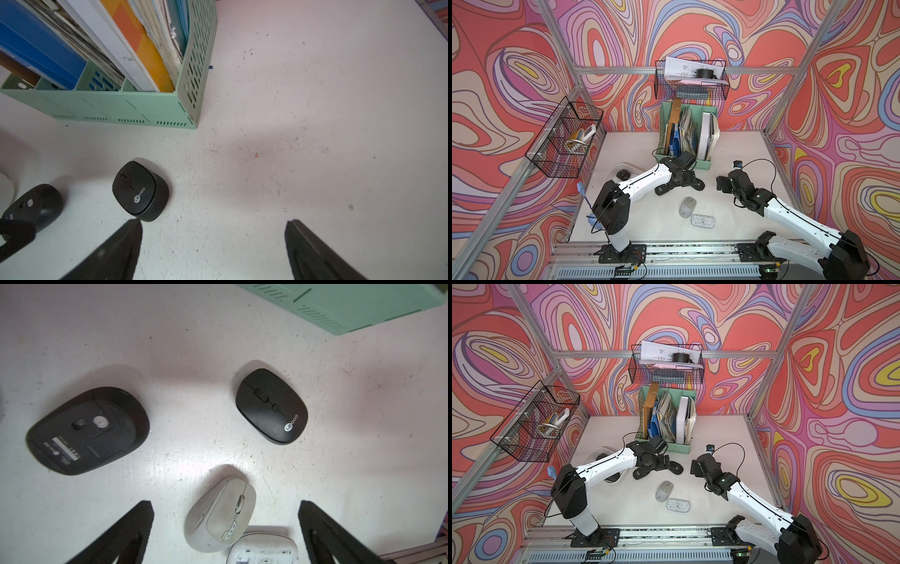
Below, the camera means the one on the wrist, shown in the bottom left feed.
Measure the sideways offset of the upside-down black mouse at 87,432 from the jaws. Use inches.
Left by 4.5 in
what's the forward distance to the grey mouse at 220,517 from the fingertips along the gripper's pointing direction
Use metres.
0.048 m
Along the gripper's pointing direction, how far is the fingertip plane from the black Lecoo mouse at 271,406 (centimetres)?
9.5 cm
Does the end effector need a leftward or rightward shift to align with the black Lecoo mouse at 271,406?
Right
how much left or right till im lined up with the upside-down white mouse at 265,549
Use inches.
Right by 2.1 in
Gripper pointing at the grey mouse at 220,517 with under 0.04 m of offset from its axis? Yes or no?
No
